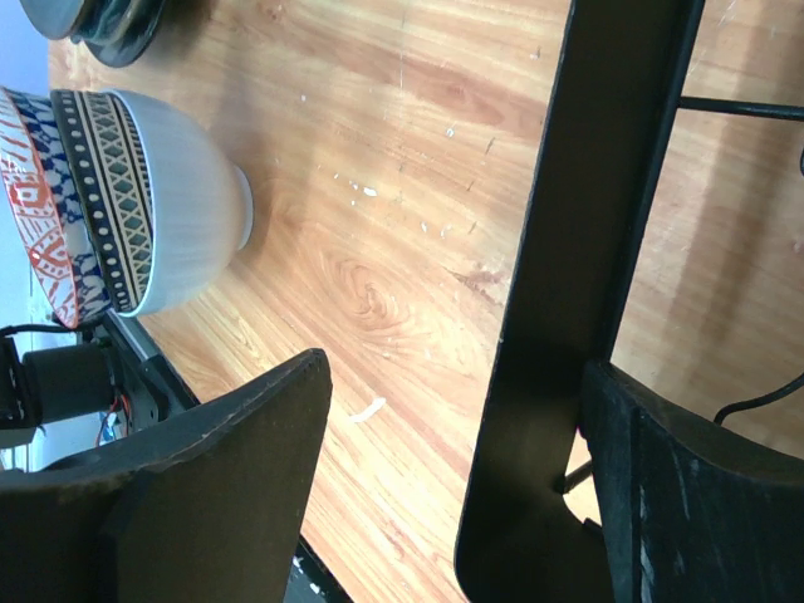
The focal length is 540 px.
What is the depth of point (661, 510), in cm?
8.2
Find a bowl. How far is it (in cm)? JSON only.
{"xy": [34, 168], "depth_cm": 24.2}
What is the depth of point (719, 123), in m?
0.150
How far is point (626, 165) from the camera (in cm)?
12.3
